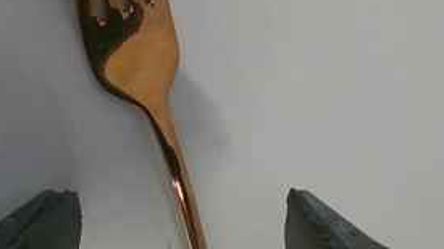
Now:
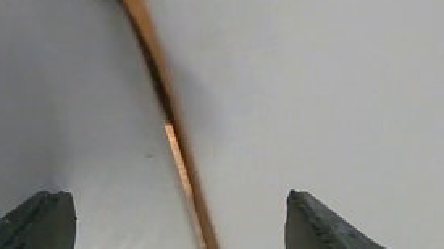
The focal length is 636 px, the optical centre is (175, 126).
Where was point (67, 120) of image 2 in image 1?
[92, 223]
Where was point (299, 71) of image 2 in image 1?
[307, 170]
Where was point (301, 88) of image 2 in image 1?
[309, 185]
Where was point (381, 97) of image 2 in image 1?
[383, 191]
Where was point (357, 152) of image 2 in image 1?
hidden
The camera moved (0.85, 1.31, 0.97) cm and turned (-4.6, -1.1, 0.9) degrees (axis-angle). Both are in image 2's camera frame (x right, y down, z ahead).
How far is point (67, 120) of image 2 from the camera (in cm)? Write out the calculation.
Match in image 1: (92, 223)
Lens distortion: small
Corrected for the turn = (92, 223) rotated by (4.6, 1.1, -0.9) degrees = (106, 172)
Parallax in y = 172 - 120 = 52 px
Pixels from centre = 172 - 126 = 46 px
Depth = (focal length · move down - pixels from centre · move ahead) / parallax = (636 · 1.31 - 46 · 0.97) / 52 = (833.16 - 44.62) / 52 = 788.54 / 52 = 15.2 cm
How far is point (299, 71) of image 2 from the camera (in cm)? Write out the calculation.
Match in image 1: (307, 170)
Lens distortion: small
Corrected for the turn = (307, 170) rotated by (4.6, 1.1, -0.9) degrees = (320, 117)
Parallax in y = 117 - 71 = 46 px
Pixels from centre = 117 - 126 = -9 px
Depth = (focal length · move down - pixels from centre · move ahead) / parallax = (636 · 1.31 - (-9) · 0.97) / 46 = (833.16 - (-8.73)) / 46 = 841.89 / 46 = 18.3 cm
